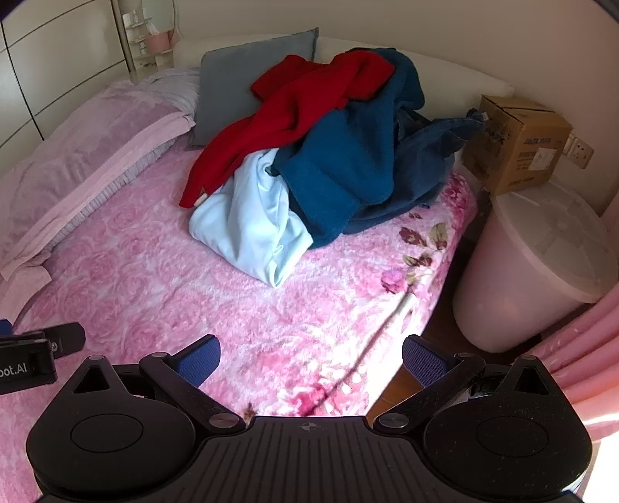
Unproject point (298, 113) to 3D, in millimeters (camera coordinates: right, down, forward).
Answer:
(-18, -320, 536)

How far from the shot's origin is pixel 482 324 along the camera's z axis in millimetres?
824

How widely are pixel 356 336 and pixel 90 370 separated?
42.4cm

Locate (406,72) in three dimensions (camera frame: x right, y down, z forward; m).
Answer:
(0.205, -0.403, 0.467)

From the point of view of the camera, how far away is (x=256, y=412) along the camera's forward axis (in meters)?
0.393

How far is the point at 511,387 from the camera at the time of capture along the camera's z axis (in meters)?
0.061

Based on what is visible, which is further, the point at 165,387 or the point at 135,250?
the point at 135,250

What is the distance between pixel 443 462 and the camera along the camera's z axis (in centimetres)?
4.1

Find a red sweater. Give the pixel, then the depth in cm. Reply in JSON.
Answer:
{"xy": [294, 112], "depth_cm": 54.4}

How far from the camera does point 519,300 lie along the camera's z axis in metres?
0.618

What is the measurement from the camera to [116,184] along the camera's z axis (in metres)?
0.732

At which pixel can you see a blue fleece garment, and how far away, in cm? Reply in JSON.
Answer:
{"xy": [348, 166], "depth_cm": 52.3}

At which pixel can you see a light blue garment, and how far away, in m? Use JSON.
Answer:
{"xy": [252, 224], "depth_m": 0.506}

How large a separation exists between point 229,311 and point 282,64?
638 mm

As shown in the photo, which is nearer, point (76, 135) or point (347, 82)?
point (347, 82)

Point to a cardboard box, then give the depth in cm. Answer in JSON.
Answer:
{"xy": [518, 143], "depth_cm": 46.8}

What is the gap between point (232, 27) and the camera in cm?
94.8

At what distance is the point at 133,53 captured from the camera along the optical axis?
1.364 m

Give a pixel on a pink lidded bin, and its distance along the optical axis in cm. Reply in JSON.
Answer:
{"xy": [542, 267], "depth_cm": 49.3}

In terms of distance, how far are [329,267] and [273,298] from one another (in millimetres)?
118

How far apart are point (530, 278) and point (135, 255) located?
3.121 feet

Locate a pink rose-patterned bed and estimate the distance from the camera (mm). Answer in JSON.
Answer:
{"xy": [163, 279], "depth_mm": 560}
